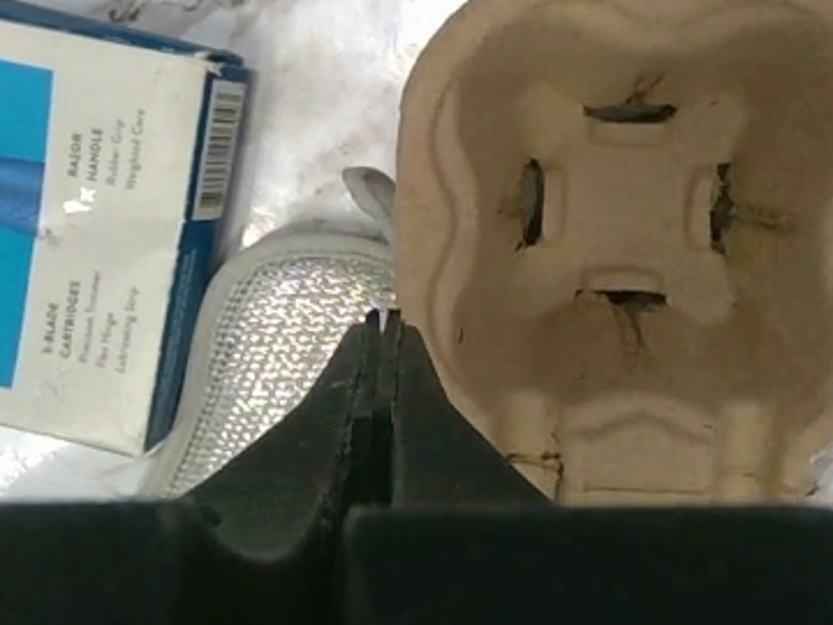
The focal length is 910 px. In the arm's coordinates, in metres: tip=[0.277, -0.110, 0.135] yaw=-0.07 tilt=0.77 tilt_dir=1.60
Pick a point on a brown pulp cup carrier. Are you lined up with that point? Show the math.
Brown pulp cup carrier: pixel (660, 167)
Going straight down, the gripper lands at: (412, 297)
Gap right in the image ≈ 0.057 m
Gap up in the image ≈ 0.025 m
Image right, in the arm's axes = (cos(yaw), sin(yaw)) = (cos(-0.07), sin(-0.07)) = (0.998, -0.070)
Image up, in the arm's axes = (-sin(yaw), cos(yaw)) = (0.070, 0.998)
Move = gap right × image right + gap up × image up = 0.057 × (0.998, -0.070) + 0.025 × (0.070, 0.998) = (0.059, 0.021) m
Goal = tip + move = (0.277, -0.110) + (0.059, 0.021) = (0.336, -0.089) m
Distance to move = √(0.059² + 0.021²) = 0.063 m
Lined up (within 0.02 m)? 0.063 ≥ 0.02, so no
